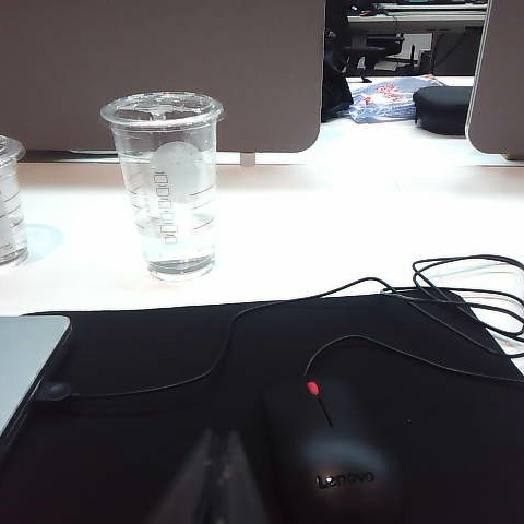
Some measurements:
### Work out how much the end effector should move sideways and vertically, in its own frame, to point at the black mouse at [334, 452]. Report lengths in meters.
0.039 m right, 0.126 m down

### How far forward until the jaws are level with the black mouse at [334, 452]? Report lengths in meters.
roughly 0.097 m

